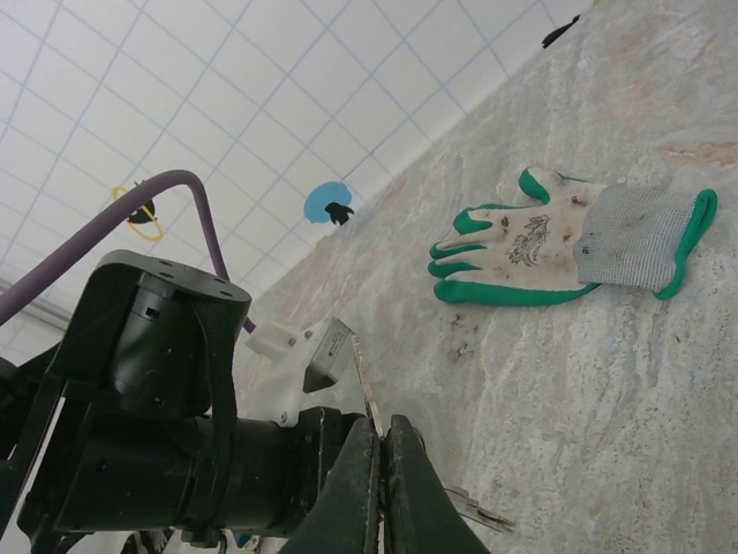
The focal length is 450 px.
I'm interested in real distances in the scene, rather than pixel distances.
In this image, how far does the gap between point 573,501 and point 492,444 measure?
2.41 inches

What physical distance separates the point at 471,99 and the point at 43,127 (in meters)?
0.615

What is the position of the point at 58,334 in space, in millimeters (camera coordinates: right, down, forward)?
(-628, 112, 889)

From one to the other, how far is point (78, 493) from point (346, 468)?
16.2cm

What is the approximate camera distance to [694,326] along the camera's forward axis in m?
0.233

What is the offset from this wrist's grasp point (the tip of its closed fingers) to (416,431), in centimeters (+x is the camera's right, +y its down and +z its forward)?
(3.1, 8.1, 24.5)

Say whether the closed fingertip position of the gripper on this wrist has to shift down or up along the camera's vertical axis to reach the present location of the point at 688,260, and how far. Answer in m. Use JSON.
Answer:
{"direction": "up", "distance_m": 0.045}

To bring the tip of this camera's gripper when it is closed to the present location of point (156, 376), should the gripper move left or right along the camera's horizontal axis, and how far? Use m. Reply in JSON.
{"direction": "left", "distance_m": 0.092}

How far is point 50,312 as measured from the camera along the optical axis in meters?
0.877

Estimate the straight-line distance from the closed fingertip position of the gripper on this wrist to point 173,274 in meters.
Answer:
0.144

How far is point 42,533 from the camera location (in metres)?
0.165

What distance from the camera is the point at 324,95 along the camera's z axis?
61.2cm

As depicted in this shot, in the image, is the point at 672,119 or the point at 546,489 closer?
the point at 546,489

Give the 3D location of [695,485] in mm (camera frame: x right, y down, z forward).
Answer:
(142, 91, 196)

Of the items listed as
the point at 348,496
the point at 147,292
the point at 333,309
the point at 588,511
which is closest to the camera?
the point at 348,496

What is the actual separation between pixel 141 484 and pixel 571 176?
0.359 metres

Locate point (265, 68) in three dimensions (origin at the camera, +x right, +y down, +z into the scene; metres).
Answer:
(-0.142, -0.275, 0.591)

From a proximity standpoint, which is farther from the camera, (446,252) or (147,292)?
(446,252)

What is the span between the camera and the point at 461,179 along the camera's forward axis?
499 mm

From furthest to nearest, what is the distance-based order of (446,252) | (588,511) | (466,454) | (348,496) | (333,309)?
(333,309) → (446,252) → (466,454) → (588,511) → (348,496)

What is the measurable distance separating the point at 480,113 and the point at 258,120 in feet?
1.005

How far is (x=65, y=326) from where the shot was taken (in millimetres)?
885

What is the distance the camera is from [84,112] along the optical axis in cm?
63.4

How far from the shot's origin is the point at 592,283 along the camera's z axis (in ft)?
0.931

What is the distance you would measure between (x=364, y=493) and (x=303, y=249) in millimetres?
736

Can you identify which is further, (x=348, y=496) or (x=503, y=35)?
(x=503, y=35)

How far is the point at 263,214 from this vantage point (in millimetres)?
740
